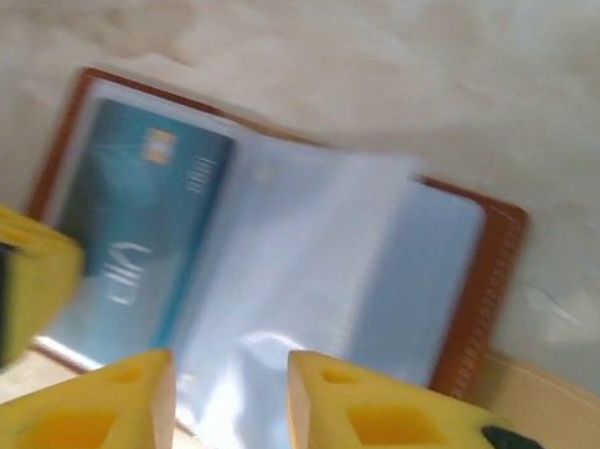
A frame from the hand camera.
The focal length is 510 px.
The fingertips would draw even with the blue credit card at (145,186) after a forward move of 0.084 metres.
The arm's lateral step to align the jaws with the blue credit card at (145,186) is 0.028 metres left.
